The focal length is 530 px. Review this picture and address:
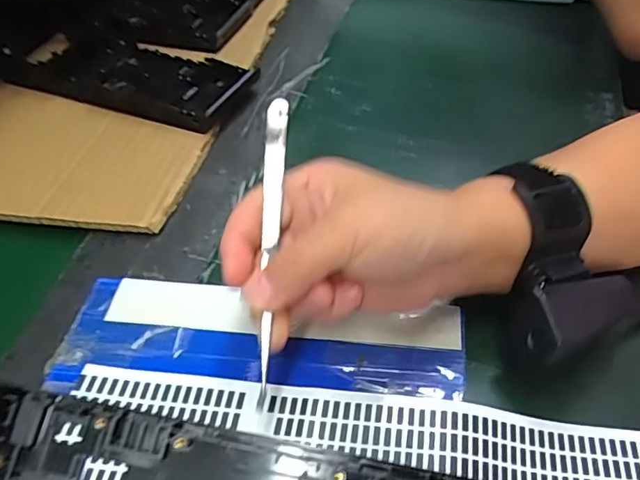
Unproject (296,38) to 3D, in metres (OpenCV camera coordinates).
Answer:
(-0.017, -0.178, 0.521)

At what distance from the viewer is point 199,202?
0.37m

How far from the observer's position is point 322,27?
550 mm

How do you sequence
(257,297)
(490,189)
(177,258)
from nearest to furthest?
(257,297), (490,189), (177,258)

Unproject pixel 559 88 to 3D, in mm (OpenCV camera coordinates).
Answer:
(210, -128, 460)

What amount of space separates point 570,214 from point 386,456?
14.5 centimetres

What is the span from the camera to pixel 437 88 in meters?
0.47

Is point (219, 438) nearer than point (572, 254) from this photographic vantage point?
Yes

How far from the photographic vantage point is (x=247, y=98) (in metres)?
0.45

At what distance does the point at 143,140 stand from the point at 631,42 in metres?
0.39

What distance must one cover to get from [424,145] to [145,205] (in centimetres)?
20.5

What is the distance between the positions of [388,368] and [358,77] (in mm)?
288

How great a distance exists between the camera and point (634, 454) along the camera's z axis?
0.23 m

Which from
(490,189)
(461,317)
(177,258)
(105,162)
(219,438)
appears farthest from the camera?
(105,162)

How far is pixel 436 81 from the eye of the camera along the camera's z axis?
473 mm

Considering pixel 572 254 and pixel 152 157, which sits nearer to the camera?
pixel 572 254

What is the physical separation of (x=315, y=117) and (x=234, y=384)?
238mm

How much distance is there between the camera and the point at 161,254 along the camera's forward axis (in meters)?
0.34

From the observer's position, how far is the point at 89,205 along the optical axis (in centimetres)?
35.8

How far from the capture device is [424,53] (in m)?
0.51

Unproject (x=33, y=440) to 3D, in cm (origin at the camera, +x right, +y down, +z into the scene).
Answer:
(-6.8, 4.9, 12.9)

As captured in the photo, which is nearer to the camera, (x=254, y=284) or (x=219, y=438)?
(x=219, y=438)

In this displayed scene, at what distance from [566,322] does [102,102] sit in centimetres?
37.1
